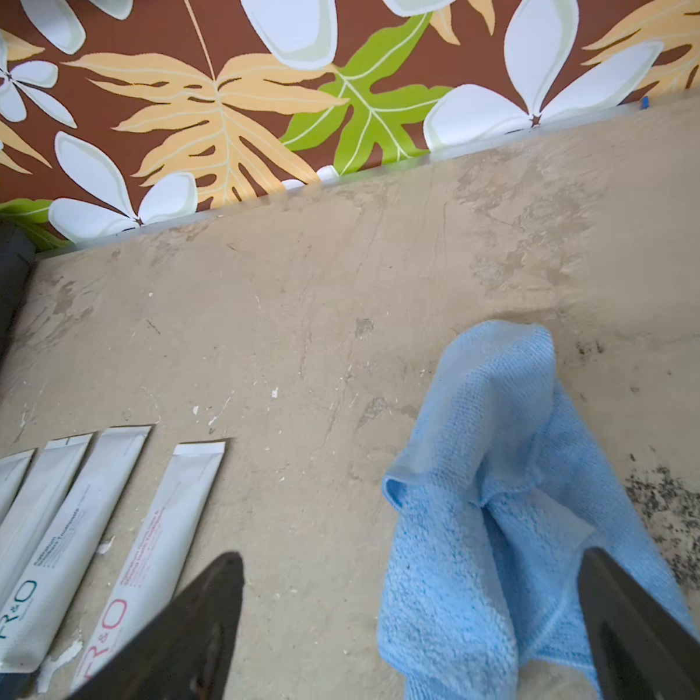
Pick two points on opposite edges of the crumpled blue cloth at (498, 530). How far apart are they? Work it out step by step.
True size: about 13.5 cm
Edge pixels: (383, 590), (613, 472)
Apparent size = sqrt((613 - 383)^2 + (590 - 472)^2) = 259 px
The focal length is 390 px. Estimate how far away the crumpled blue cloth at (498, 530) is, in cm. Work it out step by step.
Depth = focal length * true size / apparent size = 390 * 13.5 / 259 = 20.3 cm
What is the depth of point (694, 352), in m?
0.248
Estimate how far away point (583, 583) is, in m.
0.088
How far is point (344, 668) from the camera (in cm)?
21.3
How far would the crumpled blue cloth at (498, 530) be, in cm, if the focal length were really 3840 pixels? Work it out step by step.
Depth = focal length * true size / apparent size = 3840 * 13.5 / 259 = 200.2 cm
